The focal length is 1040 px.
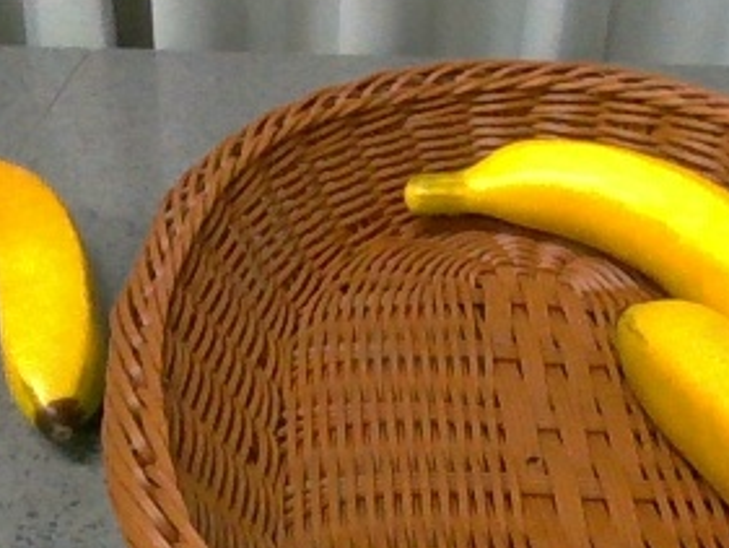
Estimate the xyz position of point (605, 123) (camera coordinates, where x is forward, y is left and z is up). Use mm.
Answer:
(418, -96, 61)

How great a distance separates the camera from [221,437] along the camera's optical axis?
0.285m

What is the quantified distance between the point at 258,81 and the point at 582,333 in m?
0.287

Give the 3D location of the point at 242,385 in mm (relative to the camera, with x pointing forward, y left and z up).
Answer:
(312, 37, -33)

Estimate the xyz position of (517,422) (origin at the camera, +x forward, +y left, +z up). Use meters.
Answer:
(0.326, -0.047, -0.045)

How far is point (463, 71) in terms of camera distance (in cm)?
41.9

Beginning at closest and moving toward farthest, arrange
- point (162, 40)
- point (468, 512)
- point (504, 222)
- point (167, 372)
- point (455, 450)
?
point (167, 372)
point (468, 512)
point (455, 450)
point (504, 222)
point (162, 40)

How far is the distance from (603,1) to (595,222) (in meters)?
0.303

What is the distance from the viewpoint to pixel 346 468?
303 mm

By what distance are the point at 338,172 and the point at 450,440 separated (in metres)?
0.125

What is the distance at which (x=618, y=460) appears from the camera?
31.4 centimetres

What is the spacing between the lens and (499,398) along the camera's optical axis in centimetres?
33.5

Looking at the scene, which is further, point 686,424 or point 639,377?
point 639,377

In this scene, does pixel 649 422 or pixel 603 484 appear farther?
pixel 649 422

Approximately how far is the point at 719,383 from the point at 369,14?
0.391m

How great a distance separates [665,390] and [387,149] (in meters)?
0.155

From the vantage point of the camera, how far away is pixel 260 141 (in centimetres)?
36.5

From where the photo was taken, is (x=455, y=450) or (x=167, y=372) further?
(x=455, y=450)

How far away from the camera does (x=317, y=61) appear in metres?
0.618

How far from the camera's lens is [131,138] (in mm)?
512

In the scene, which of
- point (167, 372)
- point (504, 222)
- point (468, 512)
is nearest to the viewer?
point (167, 372)

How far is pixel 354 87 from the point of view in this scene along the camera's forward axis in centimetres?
40.4

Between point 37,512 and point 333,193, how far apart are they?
164mm
